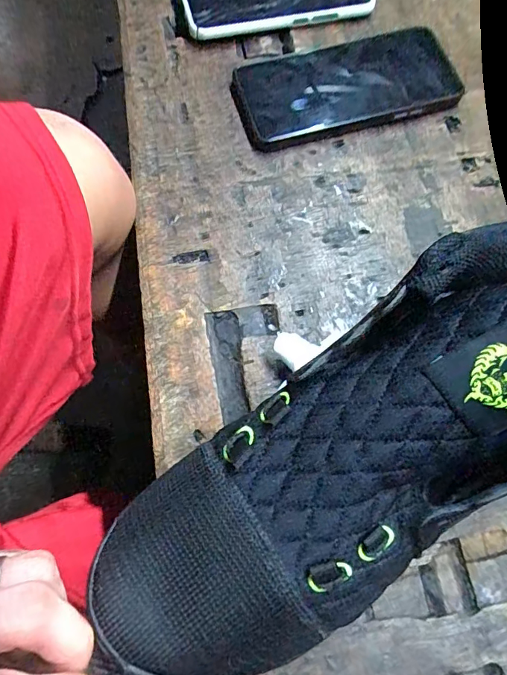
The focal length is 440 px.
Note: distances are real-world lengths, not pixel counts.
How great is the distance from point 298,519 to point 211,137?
28.3 cm

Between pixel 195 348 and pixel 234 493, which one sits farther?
pixel 195 348

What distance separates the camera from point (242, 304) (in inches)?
11.60

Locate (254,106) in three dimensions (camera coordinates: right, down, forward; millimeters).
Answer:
(1, -180, 345)

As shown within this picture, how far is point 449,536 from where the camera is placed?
25.2cm

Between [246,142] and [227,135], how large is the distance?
0.63 inches

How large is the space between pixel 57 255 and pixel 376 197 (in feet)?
0.731

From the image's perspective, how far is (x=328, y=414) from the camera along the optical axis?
0.189 meters

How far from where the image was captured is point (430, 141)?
345 millimetres

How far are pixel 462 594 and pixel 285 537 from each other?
0.129 m

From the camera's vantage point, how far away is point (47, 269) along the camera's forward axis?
24.8 cm

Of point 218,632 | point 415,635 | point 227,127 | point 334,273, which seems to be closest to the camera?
point 218,632

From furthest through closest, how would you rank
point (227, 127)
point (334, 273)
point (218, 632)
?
point (227, 127), point (334, 273), point (218, 632)

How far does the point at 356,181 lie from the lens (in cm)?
33.2

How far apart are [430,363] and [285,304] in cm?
13.6

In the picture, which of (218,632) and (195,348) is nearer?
(218,632)

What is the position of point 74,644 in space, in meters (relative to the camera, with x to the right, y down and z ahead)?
(-0.066, 0.113, 0.162)

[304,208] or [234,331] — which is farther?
[304,208]

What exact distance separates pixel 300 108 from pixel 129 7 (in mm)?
186

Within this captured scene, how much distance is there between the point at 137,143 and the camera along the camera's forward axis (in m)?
0.336

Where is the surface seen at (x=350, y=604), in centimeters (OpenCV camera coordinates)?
(4.2, 11.4, 18.9)

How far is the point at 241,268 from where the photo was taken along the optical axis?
0.303 m

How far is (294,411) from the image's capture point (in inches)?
7.75
